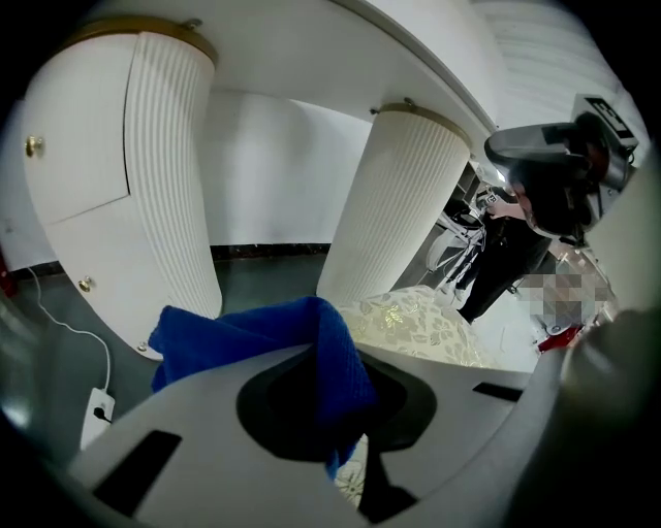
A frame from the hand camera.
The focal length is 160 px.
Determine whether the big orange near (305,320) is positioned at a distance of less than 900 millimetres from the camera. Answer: I can't find the big orange in this picture.
